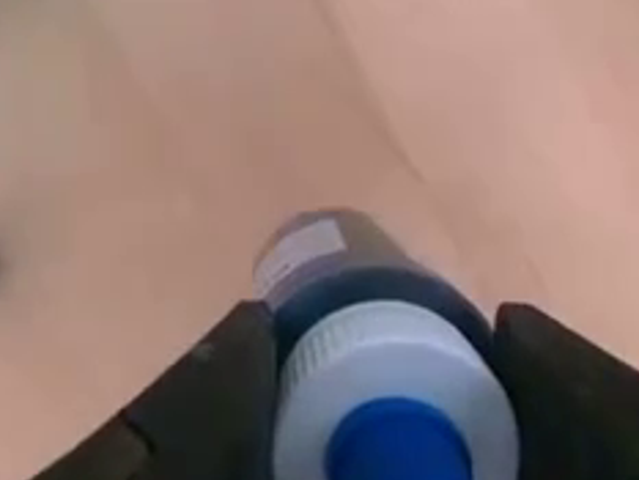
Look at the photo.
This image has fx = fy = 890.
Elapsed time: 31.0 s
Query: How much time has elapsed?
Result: 31.0 seconds
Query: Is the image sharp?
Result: No, the image is rather blurry and low in detail.
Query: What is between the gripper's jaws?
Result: A bottle with a white and blue cap
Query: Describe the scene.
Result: A bottle with a white and blue cap sits between two dark gripper jaws at the bottom of the view. Behind it is a plain, pale pinkish-tan surface with faint lines.
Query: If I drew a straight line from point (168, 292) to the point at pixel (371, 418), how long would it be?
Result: 14.9 centimetres
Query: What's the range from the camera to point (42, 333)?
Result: 23.2 centimetres
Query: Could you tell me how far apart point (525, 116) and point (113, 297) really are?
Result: 11.6 centimetres
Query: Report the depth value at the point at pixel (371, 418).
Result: 9.0 centimetres
